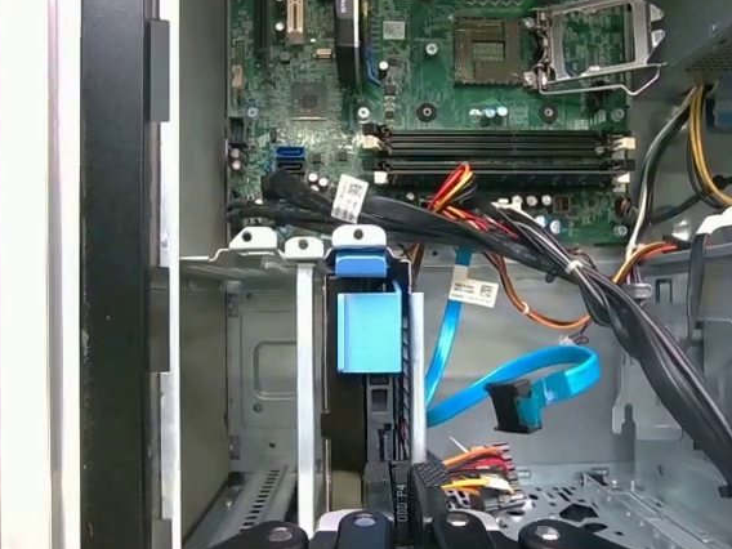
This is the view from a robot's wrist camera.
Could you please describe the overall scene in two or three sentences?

This is the inside of an open desktop computer case, with a green circuit board at the top and a metal chassis around it. Bundled black cables, colourful wires and a flat blue cable run through the case. Part of the gripper can be seen along the bottom edge.

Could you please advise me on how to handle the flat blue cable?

Hold it gently by its connector rather than pulling on the ribbon, and avoid creasing it sharply.

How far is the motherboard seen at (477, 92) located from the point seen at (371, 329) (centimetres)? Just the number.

20.8

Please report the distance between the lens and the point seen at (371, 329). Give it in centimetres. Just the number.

16.7

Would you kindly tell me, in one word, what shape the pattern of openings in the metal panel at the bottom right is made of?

Holes

